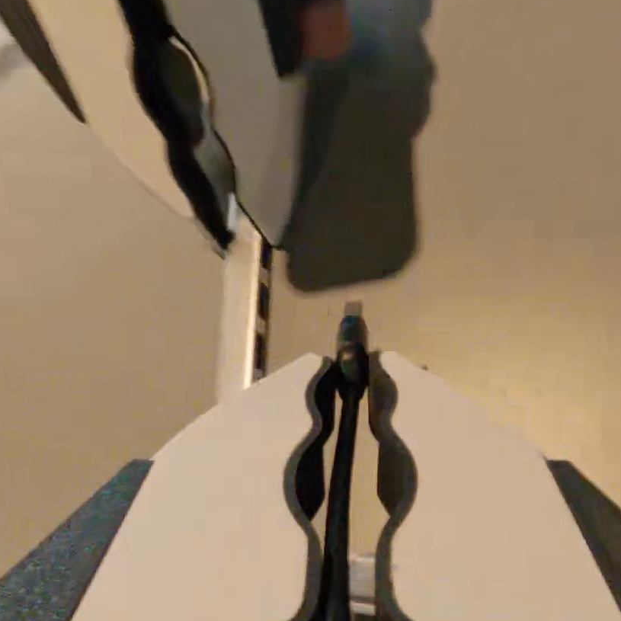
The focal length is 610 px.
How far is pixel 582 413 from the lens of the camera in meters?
0.155

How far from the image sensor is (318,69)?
25.1 cm

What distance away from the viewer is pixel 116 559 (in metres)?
0.075

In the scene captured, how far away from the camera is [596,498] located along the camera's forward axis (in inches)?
3.19

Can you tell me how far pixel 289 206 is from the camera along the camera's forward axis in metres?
0.212

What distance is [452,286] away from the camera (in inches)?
7.41

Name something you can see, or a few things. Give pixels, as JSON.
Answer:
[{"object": "black usb cable", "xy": [337, 515]}]

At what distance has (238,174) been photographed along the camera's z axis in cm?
20.2

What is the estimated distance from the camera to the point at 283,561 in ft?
0.241
